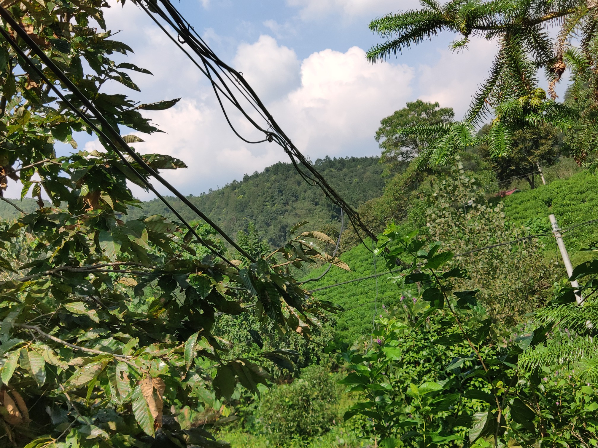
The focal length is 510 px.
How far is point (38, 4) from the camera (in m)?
1.850
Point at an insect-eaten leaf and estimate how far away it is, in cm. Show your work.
Location: (154, 398)
Edges: (150, 376), (158, 428)
Size in the image = √((158 − 150)² + (428 − 376)²) = 53 px
Actual size ≈ 14.6 cm
Depth = focal length × actual size ÷ size in the image = 510 × 14.6 ÷ 53 = 140.5 cm
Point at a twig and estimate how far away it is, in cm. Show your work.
Location: (68, 344)
Edges: (13, 324), (130, 358)
Size in the image = √((130 − 13)² + (358 − 324)²) = 122 px
Actual size ≈ 39.1 cm
Depth = focal length × actual size ÷ size in the image = 510 × 39.1 ÷ 122 = 163.5 cm
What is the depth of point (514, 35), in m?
1.734
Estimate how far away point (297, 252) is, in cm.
176.5
